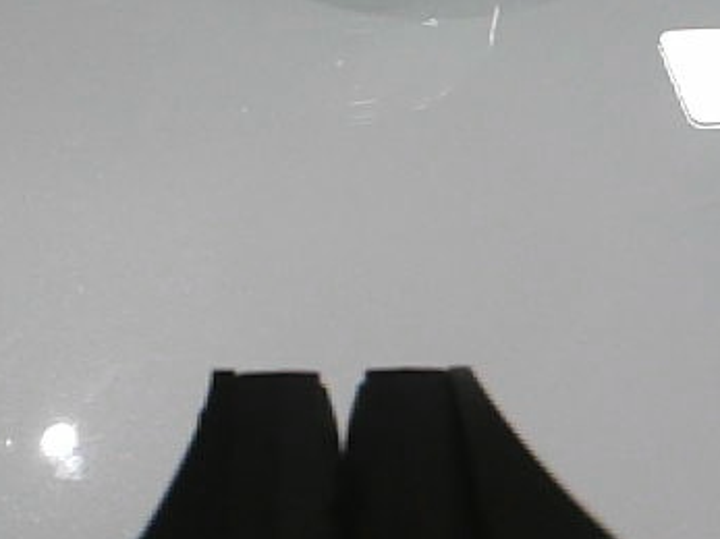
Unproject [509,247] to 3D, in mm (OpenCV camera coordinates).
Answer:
(61, -9, 421)

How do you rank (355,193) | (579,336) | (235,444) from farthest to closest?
(355,193), (579,336), (235,444)

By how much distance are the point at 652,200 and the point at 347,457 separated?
357 mm

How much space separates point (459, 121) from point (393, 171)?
46 millimetres

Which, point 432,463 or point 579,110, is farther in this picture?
point 579,110

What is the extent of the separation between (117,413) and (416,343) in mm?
112

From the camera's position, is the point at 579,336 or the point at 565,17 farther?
the point at 565,17

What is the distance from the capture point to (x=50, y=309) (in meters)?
0.40

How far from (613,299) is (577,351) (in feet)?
0.10

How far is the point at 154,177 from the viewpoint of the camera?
1.473ft

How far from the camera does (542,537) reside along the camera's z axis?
87 millimetres

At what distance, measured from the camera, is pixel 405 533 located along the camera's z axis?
0.307 feet

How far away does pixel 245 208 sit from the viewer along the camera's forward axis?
436mm

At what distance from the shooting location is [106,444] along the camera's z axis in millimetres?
366

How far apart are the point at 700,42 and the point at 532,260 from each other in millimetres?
176

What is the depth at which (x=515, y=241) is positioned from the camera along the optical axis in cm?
42.3

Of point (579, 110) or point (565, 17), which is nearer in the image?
point (579, 110)

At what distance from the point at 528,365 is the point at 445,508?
294 mm

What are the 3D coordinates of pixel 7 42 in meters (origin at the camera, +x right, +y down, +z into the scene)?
(-0.182, -0.117, 0.514)

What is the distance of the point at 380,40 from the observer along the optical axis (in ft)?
1.68

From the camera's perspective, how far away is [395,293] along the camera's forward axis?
0.41 meters

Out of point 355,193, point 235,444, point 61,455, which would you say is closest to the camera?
point 235,444

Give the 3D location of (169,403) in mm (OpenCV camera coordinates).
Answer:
(-69, 48, 376)
